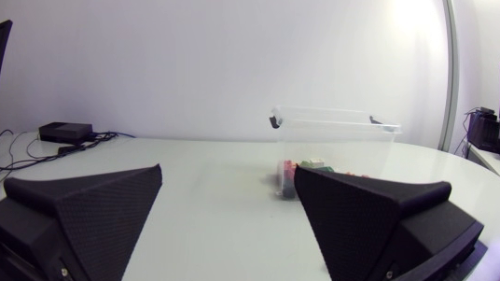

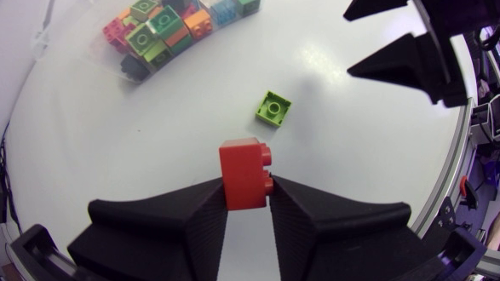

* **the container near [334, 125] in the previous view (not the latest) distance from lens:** 36.3 centimeters.
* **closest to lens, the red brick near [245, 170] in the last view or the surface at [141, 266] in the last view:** The surface at [141, 266] in the last view.
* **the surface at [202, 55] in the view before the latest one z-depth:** 70.6 centimeters.
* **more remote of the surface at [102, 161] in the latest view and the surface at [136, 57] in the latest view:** The surface at [102, 161] in the latest view.
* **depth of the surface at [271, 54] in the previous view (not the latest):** 73.8 centimeters.
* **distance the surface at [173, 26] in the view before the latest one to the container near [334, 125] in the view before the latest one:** 64.7 centimeters.
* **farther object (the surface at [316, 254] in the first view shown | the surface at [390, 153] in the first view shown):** The surface at [390, 153] in the first view shown.
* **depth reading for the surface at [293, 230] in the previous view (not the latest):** 34.3 centimeters.
